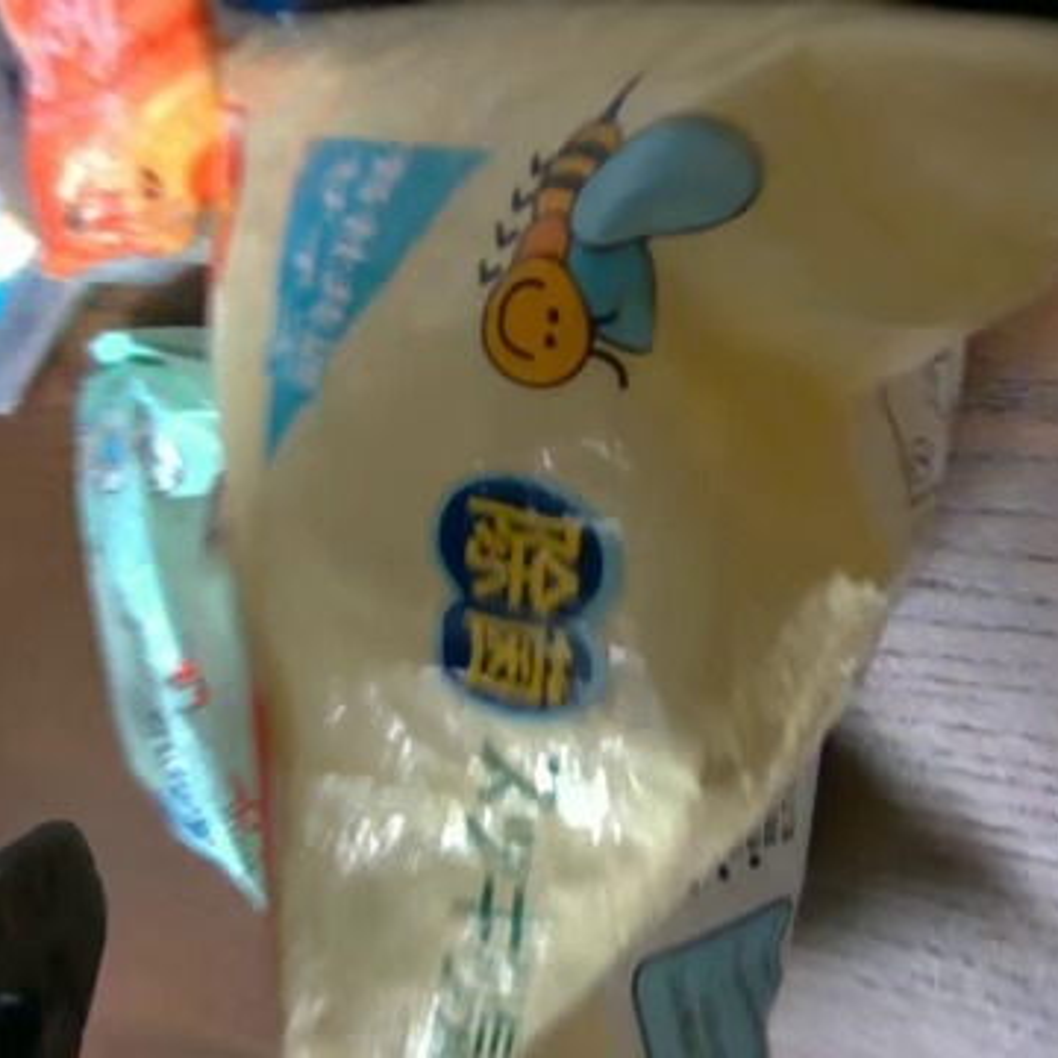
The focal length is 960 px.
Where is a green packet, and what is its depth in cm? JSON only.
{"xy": [151, 454], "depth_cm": 14.9}
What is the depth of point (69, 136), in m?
0.15
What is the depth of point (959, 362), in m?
0.12
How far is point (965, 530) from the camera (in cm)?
13.0
